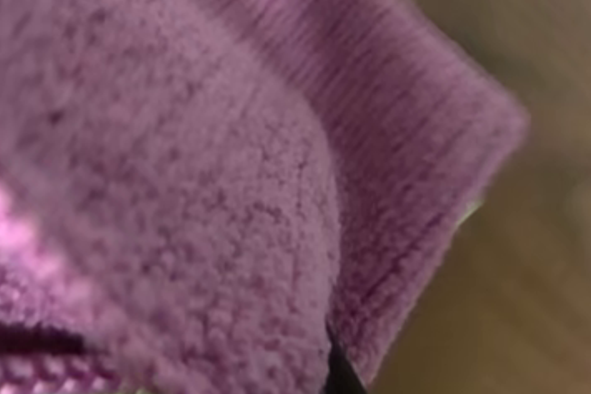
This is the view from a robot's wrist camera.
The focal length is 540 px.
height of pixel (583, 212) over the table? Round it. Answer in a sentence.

Pixel (583, 212) is 0 centimetres above the table.

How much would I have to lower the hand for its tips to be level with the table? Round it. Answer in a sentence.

The tool tip's height over the table is 8 centimetres.

